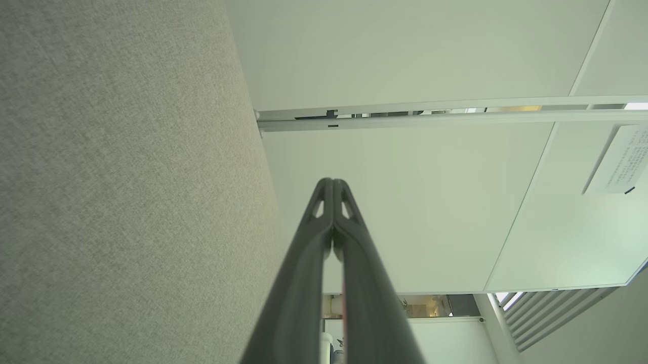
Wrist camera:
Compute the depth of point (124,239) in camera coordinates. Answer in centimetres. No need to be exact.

That's 17 centimetres.

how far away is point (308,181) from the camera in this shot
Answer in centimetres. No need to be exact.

96 centimetres.

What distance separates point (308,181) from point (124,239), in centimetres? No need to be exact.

Best guess: 80 centimetres.

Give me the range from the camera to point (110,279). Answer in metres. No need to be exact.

0.16 metres, roughly.

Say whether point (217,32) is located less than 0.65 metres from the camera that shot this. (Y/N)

Y

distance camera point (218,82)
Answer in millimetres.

The camera is 295 millimetres from point (218,82).

